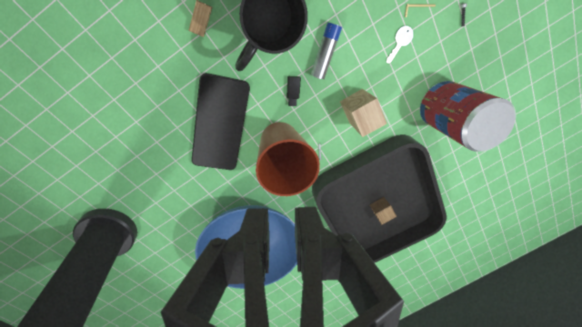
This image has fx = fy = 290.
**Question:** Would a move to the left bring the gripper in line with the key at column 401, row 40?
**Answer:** No

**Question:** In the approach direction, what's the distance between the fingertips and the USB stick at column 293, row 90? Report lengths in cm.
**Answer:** 29.0 cm

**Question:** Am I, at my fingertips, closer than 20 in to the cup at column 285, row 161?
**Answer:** Yes

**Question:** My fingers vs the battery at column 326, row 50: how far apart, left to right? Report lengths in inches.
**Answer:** Right: 2.5 in

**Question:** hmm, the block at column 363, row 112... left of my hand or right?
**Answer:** Right

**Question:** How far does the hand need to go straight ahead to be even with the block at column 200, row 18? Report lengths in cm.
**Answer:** 27.9 cm

